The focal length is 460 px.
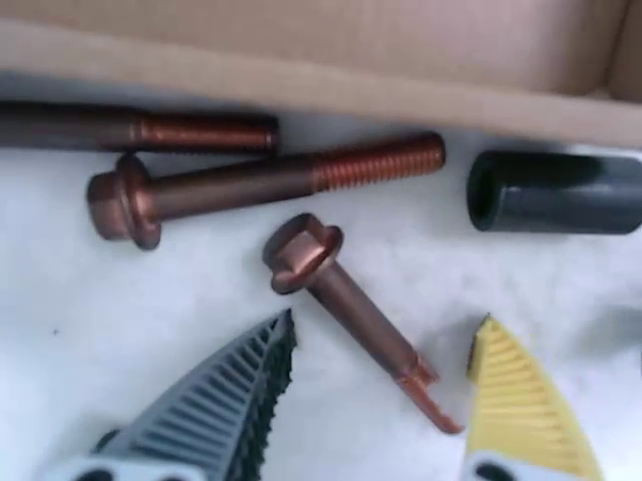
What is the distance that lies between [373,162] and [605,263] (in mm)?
59

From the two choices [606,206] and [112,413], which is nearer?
[606,206]

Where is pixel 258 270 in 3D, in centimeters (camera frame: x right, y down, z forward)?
(-1.3, 0.8, 10.7)

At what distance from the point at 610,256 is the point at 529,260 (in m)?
0.018

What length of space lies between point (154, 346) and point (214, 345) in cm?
1.5

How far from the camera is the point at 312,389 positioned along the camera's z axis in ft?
0.396

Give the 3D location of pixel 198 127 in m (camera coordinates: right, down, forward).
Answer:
(-0.022, -0.021, 0.088)

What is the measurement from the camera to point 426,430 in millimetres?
126

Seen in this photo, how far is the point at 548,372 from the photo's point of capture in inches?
4.57

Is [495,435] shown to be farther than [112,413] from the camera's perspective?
No

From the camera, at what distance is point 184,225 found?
0.102 meters

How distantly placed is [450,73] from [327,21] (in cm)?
2.5

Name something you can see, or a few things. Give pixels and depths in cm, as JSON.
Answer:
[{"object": "longer bolt", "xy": [262, 184], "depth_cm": 9.0}, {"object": "copper flange bolt", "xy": [336, 291], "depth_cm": 10.1}]

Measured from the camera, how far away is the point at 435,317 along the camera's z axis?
0.110m

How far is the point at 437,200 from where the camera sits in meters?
0.099

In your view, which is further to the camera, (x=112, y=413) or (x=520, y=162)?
(x=112, y=413)

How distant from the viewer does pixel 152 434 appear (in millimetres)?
84

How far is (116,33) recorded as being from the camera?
0.277ft
